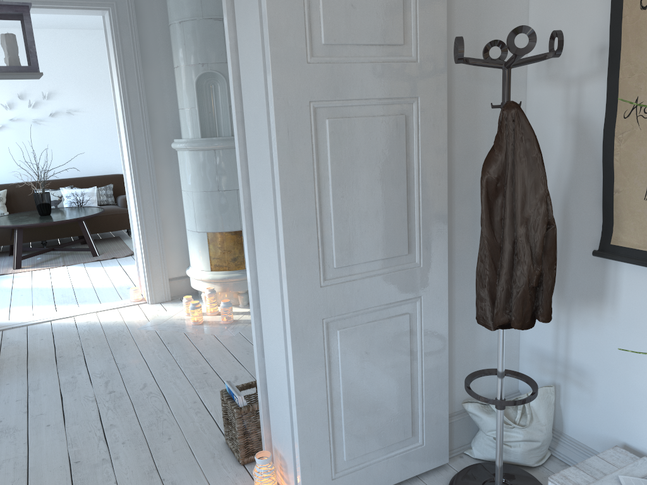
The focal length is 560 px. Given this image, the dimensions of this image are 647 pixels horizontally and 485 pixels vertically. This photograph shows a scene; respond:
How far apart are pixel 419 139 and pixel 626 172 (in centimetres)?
70

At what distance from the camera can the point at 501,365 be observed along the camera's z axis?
1986mm

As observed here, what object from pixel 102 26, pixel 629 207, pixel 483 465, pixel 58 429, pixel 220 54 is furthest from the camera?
pixel 102 26

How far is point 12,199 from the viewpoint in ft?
24.2

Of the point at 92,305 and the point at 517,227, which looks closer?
the point at 517,227

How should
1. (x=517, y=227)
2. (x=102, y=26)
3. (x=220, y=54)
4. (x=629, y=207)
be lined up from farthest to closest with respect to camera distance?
1. (x=102, y=26)
2. (x=220, y=54)
3. (x=629, y=207)
4. (x=517, y=227)

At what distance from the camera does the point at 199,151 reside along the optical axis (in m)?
4.19

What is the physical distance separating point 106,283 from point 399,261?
4160mm

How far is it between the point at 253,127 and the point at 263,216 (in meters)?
0.31

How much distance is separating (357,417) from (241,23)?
1.44 metres

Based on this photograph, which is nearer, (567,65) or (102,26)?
(567,65)

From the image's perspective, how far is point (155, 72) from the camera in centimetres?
445

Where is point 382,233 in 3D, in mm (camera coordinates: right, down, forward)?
(207, -68, 1959)

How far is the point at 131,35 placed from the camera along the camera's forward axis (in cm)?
427

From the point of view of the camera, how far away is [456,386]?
7.80ft

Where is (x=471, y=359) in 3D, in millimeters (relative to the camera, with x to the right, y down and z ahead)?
(632, 454, 2391)

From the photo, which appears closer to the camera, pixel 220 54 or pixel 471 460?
pixel 471 460

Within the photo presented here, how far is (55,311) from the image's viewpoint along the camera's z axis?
4.68m

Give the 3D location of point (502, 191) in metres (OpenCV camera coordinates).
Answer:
(0.56, -0.19, 1.77)

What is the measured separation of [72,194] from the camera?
746cm

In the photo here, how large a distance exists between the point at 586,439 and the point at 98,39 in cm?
784

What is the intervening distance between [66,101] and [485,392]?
7.28 meters

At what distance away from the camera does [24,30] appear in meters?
2.59
